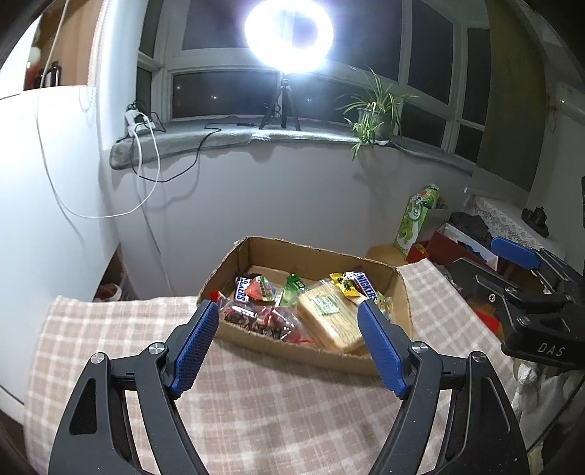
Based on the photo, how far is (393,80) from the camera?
1.186 metres

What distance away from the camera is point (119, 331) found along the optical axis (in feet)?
0.778

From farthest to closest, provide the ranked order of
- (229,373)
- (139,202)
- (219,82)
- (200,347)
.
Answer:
(219,82)
(139,202)
(229,373)
(200,347)

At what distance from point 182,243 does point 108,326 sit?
18.11 inches

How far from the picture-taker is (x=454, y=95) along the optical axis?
126.4 cm

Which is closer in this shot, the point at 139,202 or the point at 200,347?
the point at 200,347

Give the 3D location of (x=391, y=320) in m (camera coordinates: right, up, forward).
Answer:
(0.147, -0.111, 0.281)

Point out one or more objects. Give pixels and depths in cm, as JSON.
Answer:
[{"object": "wafer pack", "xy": [329, 318], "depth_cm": 26.6}, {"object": "potted plant", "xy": [372, 113], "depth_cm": 56.6}, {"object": "tripod", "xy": [285, 96], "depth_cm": 58.0}, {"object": "pink checked cloth", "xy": [255, 402], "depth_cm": 20.1}, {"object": "green carton", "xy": [417, 223], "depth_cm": 79.9}, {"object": "shallow cardboard box", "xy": [318, 255], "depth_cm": 35.0}]

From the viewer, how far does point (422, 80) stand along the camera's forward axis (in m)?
1.185

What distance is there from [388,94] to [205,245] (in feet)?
2.605

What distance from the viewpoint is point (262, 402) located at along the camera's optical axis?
0.201m

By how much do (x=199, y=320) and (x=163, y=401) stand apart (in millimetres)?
47

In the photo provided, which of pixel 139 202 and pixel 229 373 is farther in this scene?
pixel 139 202

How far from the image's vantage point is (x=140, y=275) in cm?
69.4

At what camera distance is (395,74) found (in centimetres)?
116.3

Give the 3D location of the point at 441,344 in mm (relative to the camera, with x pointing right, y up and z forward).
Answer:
(241, -161, 266)

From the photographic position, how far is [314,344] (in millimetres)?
257

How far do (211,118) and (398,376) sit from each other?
4.590 feet
